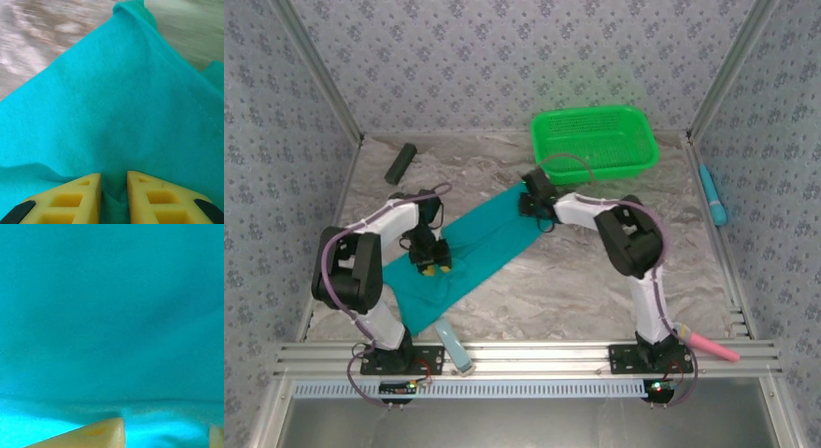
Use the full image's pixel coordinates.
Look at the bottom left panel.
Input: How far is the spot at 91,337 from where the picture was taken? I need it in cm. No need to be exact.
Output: 9
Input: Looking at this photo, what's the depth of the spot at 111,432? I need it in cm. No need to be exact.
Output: 8
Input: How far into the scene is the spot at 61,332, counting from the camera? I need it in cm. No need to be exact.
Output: 9
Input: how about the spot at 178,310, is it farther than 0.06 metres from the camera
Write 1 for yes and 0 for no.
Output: 1
